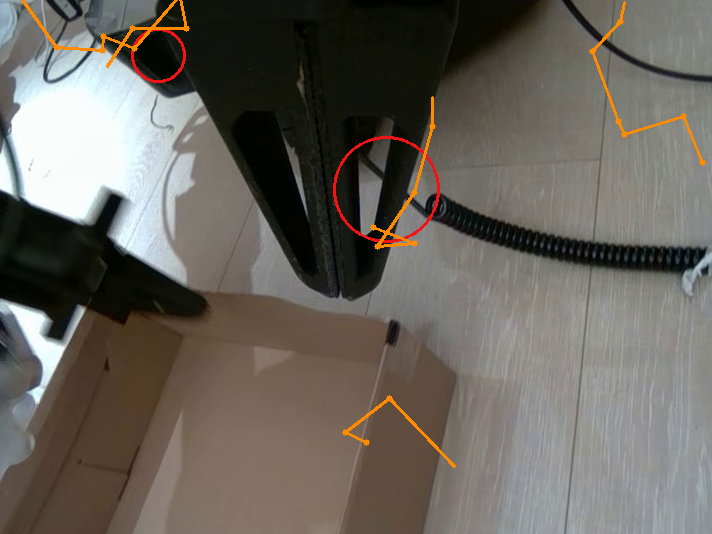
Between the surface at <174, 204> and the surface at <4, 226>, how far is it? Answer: about 37.6 cm
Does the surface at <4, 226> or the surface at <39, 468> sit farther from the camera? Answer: the surface at <39, 468>
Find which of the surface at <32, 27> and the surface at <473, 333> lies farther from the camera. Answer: the surface at <32, 27>
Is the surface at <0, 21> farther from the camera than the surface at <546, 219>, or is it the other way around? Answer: the surface at <0, 21>
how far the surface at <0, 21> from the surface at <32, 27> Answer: about 18.8 cm
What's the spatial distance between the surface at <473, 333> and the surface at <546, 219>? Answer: about 12.6 cm
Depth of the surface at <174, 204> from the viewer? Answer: about 76.8 cm
